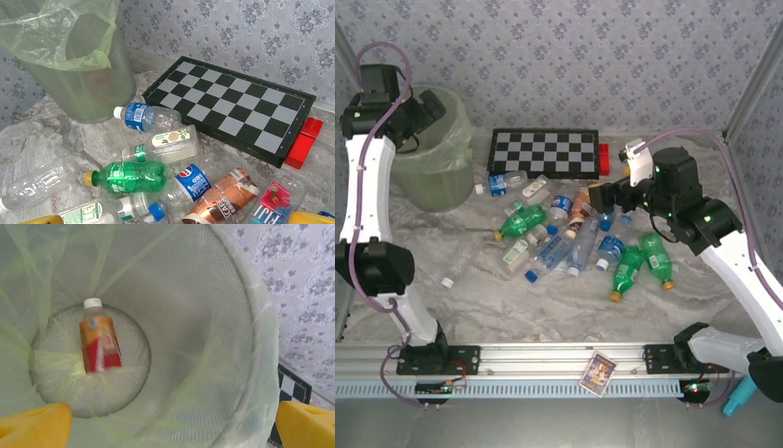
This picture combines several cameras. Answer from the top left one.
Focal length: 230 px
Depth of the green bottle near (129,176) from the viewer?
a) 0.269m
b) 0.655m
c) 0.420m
c

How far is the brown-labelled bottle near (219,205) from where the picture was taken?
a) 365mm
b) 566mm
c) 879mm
a

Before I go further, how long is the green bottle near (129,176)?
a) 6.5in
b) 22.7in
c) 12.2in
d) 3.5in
a

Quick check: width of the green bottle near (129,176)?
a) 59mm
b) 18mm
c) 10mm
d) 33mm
a

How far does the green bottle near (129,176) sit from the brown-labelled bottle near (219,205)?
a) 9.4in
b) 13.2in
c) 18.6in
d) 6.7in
d

